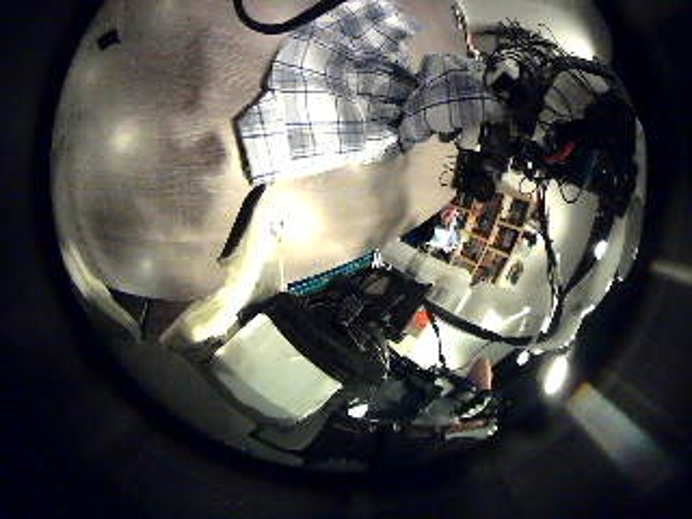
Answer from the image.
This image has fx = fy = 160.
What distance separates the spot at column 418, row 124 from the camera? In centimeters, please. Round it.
The spot at column 418, row 124 is at a depth of 22 cm.
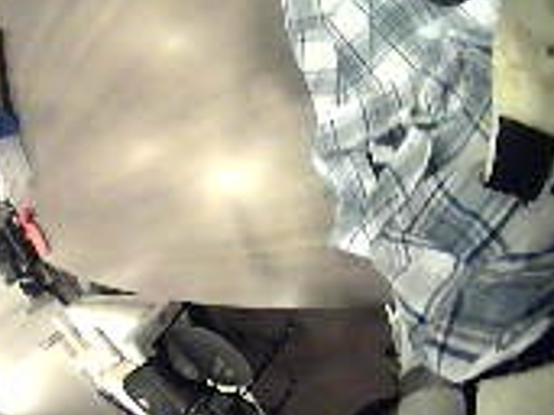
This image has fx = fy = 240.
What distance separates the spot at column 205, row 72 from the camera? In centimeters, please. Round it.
The spot at column 205, row 72 is at a depth of 26 cm.
